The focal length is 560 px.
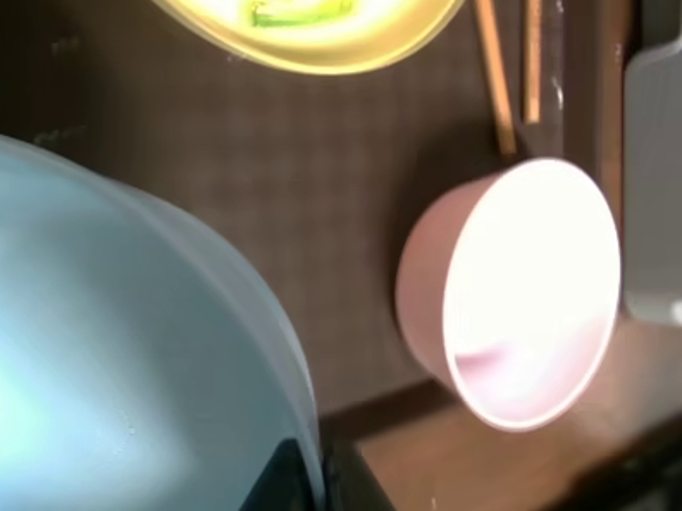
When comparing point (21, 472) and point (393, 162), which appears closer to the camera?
point (21, 472)

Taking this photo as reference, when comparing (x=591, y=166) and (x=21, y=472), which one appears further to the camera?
(x=591, y=166)

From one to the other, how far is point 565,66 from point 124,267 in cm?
27.9

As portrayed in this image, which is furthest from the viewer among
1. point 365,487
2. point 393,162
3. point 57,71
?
point 393,162

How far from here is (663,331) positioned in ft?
1.348

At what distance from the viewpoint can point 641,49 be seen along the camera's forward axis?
1.153 ft

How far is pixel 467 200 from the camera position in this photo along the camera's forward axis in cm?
23.4

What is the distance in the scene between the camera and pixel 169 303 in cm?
11.8

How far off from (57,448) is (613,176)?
0.342m

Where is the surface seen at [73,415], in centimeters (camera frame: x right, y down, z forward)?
(-5.9, 3.5, 11.9)

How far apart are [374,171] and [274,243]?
0.058 meters

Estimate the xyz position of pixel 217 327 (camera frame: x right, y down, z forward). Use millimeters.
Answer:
(-26, 15, 118)

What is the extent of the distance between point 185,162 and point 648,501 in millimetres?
379

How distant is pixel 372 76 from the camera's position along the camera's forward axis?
0.243 metres

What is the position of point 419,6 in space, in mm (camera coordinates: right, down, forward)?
(33, -106, 242)

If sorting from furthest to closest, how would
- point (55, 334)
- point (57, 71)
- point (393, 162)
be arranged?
point (393, 162)
point (57, 71)
point (55, 334)

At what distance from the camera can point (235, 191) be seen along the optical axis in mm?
212

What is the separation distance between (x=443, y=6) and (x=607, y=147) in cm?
16.3

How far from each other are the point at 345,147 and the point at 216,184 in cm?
6.0

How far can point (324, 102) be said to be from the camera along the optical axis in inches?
9.07

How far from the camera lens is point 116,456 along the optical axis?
11.9 centimetres

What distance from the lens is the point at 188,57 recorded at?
197mm

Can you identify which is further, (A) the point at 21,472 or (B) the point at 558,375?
(B) the point at 558,375
